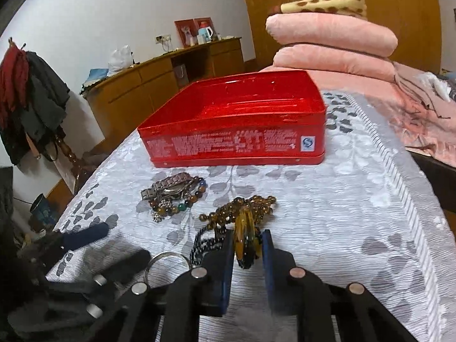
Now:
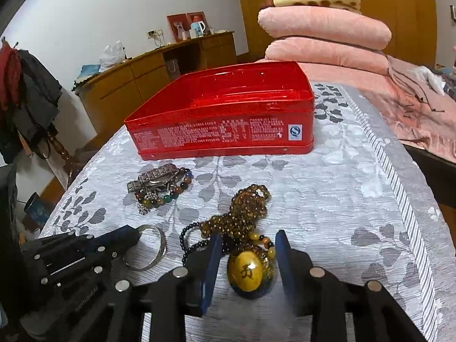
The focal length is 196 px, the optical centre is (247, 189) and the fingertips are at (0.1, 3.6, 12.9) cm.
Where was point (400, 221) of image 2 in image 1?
[407, 230]
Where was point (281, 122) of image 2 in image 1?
[294, 133]
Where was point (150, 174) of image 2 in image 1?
[165, 182]
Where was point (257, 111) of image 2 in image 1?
[271, 122]
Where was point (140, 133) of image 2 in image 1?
[154, 141]
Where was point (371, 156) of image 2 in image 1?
[380, 167]
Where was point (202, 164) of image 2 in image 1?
[216, 173]
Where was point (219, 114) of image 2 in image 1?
[233, 124]
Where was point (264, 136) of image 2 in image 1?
[277, 147]
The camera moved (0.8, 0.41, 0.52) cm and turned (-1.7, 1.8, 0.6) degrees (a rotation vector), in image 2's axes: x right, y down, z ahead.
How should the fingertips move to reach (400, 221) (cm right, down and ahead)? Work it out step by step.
In image 1: (407, 230)
Lens distortion: too large to triangulate
Depth ≈ 13.6 cm
Right of the camera ≈ 13.9 cm
Down from the camera ≈ 2.9 cm
From the fingertips = (right, down, depth) - fingertips = (13.9, 2.9, 13.6) - (0.1, 3.6, 12.9) = (13.8, -0.7, 0.7) cm
Would the fingertips close on that exact spot? no
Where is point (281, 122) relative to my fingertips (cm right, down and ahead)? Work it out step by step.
In image 1: (294, 133)
Lens distortion: small
Corrected for the turn = (294, 133) rotated by (1.7, -1.8, -0.6) degrees = (287, 127)
Disparity in x = 287 - 281 = 6 px, too small to triangulate
Depth ≈ 19.2 cm
Right of the camera ≈ 3.5 cm
Down from the camera ≈ -6.9 cm
From the fingertips = (right, down, depth) - fingertips = (3.5, -6.9, 19.2) - (0.1, 3.6, 12.9) = (3.4, -10.5, 6.3) cm
Would the fingertips close on that exact spot? no
